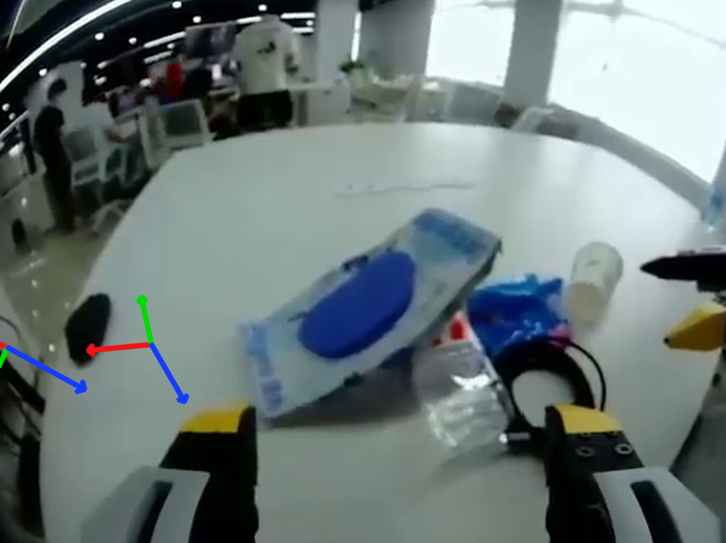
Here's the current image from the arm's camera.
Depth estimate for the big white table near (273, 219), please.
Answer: 428 mm
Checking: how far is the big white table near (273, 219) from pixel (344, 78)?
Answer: 3174 mm
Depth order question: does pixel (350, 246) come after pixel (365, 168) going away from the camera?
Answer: No
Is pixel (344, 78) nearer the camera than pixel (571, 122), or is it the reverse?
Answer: Pixel (571, 122)
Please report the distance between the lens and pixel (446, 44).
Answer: 3184 mm
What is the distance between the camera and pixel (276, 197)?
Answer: 490 mm
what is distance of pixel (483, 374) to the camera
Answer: 197 mm
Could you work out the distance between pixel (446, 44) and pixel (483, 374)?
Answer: 4514 mm
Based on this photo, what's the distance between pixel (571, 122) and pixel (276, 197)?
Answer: 2678 mm
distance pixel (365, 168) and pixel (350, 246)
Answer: 292 mm
